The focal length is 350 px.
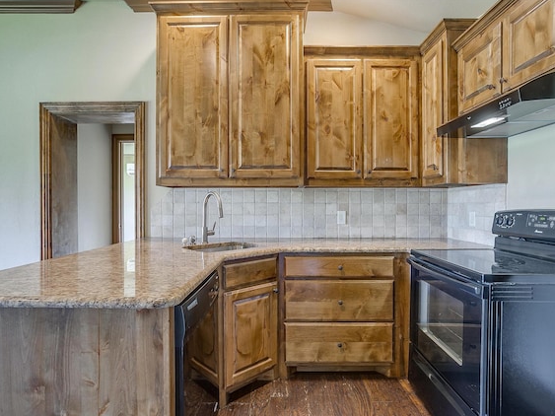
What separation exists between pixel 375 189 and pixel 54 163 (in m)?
2.60

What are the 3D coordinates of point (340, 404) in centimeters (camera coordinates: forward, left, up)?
(195, -35, -109)

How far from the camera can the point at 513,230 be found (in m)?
1.87

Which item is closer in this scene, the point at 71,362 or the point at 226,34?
the point at 71,362

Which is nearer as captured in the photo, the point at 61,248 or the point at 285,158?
the point at 285,158

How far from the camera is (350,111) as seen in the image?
8.21ft

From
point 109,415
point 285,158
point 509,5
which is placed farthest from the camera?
point 285,158

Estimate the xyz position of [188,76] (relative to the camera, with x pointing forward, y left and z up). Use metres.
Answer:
(2.37, 0.60, 0.88)

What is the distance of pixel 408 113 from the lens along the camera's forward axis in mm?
2509

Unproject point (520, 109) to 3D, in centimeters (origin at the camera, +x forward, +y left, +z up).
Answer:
(150, -104, 42)

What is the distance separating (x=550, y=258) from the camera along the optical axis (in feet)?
5.04

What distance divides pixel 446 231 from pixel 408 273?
0.84 m

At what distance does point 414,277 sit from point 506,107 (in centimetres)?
101

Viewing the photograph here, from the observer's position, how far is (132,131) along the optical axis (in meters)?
4.58

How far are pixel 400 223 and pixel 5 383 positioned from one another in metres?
2.53

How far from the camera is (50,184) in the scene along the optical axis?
2850 millimetres

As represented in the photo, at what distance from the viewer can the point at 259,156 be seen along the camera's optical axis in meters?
2.37

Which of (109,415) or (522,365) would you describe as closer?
(109,415)

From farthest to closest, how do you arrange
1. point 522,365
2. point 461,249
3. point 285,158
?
point 285,158, point 461,249, point 522,365

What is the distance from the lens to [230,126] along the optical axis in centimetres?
237

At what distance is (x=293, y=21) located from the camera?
234cm

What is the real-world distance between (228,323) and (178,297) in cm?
97

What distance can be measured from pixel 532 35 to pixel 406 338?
171 cm
